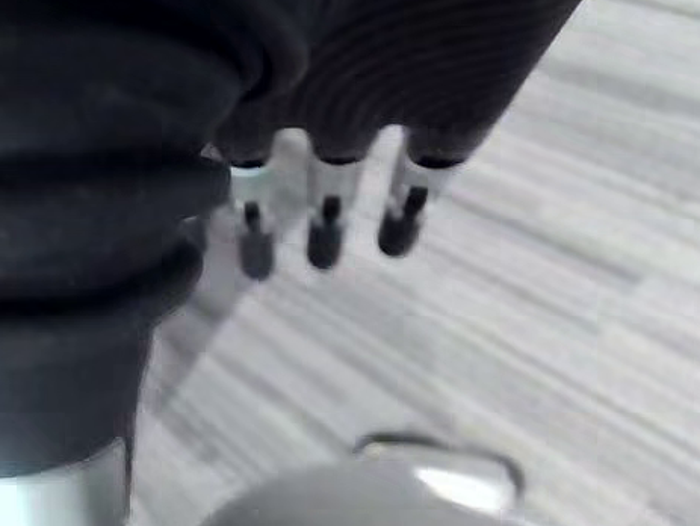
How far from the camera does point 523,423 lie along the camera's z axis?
552mm

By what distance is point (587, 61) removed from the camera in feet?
2.28

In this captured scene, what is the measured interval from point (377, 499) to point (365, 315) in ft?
1.65

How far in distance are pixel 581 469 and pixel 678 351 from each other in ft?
0.55

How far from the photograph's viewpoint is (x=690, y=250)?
1.912 feet

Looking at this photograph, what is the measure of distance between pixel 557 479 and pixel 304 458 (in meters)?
0.30

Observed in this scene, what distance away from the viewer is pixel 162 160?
0.05 meters

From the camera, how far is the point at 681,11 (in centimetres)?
69.2

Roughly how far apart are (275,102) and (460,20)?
0.03 m

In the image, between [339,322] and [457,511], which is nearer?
[457,511]

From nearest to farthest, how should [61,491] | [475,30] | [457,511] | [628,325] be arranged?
[61,491] < [475,30] < [457,511] < [628,325]

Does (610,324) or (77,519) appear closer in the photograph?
(77,519)

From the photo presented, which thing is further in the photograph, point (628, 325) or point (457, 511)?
point (628, 325)

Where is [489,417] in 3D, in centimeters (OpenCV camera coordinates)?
(16.6, 18.8, 56.2)

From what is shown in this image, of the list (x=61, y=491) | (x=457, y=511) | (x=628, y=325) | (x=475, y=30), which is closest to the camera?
(x=61, y=491)

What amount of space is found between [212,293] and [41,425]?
68.6 cm

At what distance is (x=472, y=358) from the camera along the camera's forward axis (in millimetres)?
590

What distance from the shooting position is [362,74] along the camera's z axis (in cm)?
8.9

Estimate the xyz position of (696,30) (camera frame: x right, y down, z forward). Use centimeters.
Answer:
(44.4, -29.7, 67.8)

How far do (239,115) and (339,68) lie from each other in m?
0.02

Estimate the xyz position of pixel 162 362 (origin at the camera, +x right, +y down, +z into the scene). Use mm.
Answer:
(-300, 158, 691)

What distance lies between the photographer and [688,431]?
0.51 m

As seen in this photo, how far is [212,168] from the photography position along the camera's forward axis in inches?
2.38
